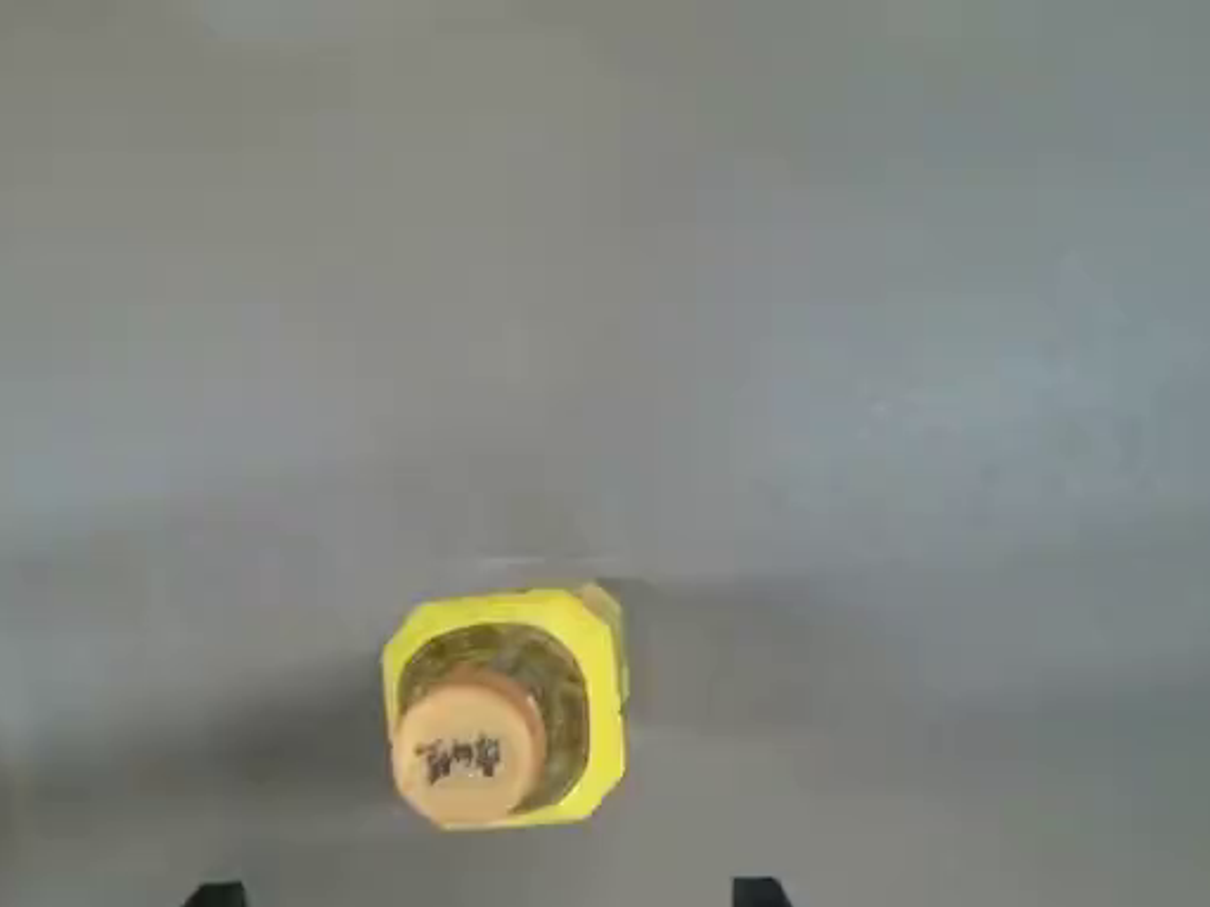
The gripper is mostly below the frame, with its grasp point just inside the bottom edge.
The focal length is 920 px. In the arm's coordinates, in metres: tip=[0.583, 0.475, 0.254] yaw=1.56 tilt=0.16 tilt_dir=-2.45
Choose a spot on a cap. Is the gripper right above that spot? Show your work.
Cap: pixel (470, 749)
Spot straight below the gripper: (533, 819)
Offset right in the picture ≈ -0.010 m
Offset up in the picture ≈ 0.020 m
Picture right, in the arm's axes = (cos(yaw), sin(yaw)) = (cos(1.56), sin(1.56)) = (0.011, 1.000)
Picture up, in the arm's axes = (-sin(yaw), cos(yaw)) = (-1.000, 0.011)
Move = offset right · picture right + offset up · picture up = -0.010 · (0.011, 1.000) + 0.020 · (-1.000, 0.011) = (-0.020, -0.010) m
Target = tip + move = (0.583, 0.475) + (-0.020, -0.010) = (0.563, 0.465) m
Length of the move = √((-0.020)² + (-0.010)²) = 0.022 m
Lined up (within 0.02 m)? 0.022 ≥ 0.02, so no
